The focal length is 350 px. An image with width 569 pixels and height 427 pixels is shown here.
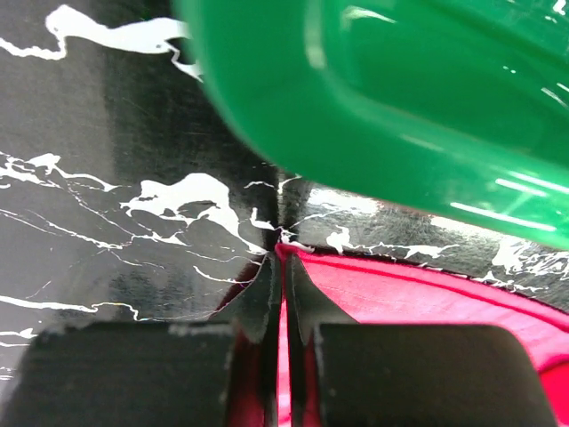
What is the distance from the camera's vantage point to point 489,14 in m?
0.081

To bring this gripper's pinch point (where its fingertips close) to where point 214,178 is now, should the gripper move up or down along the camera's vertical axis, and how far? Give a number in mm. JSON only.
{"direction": "up", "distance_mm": 33}

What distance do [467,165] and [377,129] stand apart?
0.034 m

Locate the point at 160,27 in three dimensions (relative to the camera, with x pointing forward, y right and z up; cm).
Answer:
(8.5, -3.1, 4.7)

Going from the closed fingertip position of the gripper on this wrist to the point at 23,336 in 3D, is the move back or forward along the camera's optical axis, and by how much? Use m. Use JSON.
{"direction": "forward", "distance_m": 0.047}

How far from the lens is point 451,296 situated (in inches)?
6.86

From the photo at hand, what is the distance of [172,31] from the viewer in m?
0.085

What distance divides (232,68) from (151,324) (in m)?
0.069

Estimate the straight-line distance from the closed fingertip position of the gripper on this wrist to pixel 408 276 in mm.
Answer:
59

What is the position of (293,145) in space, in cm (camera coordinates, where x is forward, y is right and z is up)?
(9.9, 0.2, 2.0)

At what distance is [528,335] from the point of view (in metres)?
0.210

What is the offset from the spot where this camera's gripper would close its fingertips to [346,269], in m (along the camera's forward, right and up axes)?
(0.005, 0.027, -0.004)

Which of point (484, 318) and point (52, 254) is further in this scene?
point (484, 318)

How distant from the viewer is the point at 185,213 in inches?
5.13

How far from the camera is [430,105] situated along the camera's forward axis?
9.7 centimetres

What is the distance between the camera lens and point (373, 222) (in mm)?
137

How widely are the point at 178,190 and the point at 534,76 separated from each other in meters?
0.113

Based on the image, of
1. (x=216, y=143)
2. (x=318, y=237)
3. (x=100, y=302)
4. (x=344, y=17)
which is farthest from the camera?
(x=100, y=302)

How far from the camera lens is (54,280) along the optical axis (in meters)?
0.158

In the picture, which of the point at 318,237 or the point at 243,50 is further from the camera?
the point at 318,237

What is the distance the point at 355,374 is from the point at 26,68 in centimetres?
11.0

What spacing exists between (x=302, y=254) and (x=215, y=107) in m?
0.073

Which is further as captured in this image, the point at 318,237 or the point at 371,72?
the point at 318,237

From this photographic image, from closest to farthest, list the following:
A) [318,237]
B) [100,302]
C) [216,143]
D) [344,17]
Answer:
[344,17] → [216,143] → [318,237] → [100,302]

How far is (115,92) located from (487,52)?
100mm

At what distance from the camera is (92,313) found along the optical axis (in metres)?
0.181

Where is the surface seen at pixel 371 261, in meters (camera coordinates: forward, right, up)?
(0.152, 0.036, -0.019)
